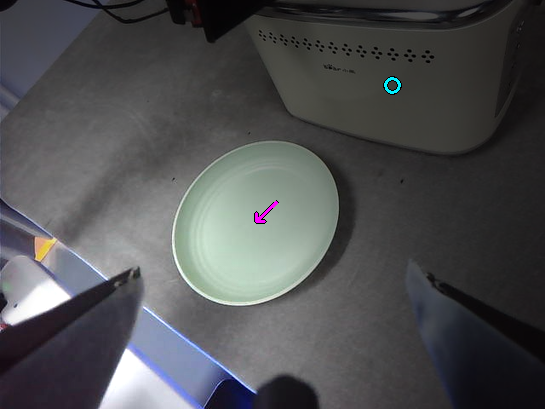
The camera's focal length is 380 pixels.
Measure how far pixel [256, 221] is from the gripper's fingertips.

~0.309 meters

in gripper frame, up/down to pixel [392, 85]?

Up 0.047 meters

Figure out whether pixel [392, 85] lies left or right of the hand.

Right

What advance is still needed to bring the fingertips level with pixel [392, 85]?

~0.231 meters

